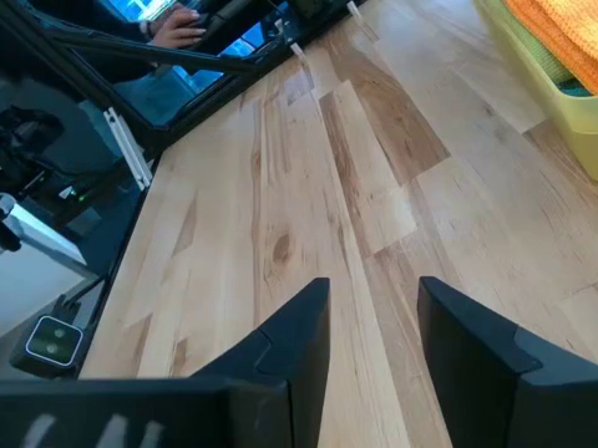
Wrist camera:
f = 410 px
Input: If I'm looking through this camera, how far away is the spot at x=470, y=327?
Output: I'd estimate 7.2cm.
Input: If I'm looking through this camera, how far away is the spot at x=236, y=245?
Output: I'd estimate 38.9cm.
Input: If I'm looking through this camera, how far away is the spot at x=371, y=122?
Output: I'd estimate 38.1cm.
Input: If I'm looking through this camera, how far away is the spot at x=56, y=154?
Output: I'd estimate 80.5cm.
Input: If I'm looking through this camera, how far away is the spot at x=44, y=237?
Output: I'd estimate 156.3cm.
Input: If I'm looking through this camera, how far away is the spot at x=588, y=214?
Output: I'd estimate 19.3cm.
